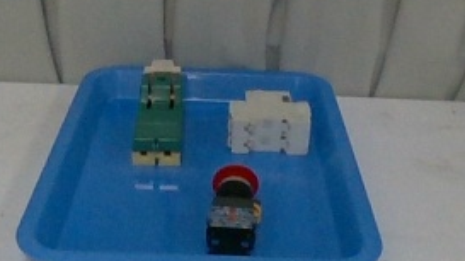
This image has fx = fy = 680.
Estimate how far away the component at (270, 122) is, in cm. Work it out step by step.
Physical span ≈ 7.5 cm
Opposite edges: (229, 121), (310, 123)
Apparent span = √((310 − 229)² + (123 − 121)²) = 81 px
Depth = focal length × physical span / apparent span = 680 × 7.5 / 81 = 63.0 cm
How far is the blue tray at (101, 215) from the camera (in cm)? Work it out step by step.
Physical span ≈ 25.7 cm
Opposite edges: (43, 168), (360, 180)
Apparent span = √((360 − 43)² + (180 − 168)²) = 317 px
Depth = focal length × physical span / apparent span = 680 × 25.7 / 317 = 55.1 cm
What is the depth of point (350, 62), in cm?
72.5
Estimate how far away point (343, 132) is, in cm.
62.1
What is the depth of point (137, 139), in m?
0.603
